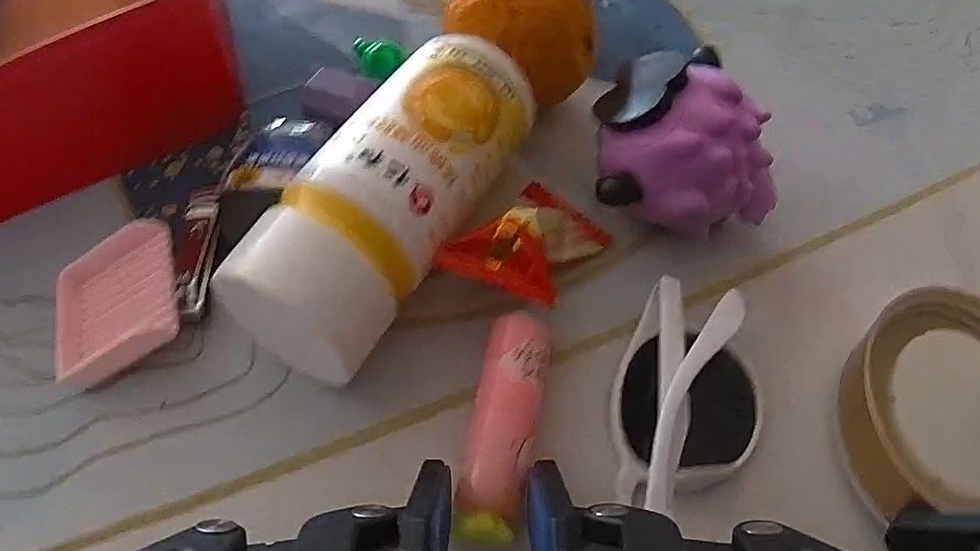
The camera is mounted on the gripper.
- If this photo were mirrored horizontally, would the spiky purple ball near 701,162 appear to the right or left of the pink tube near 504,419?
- left
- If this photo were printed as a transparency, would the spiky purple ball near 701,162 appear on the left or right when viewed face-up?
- right
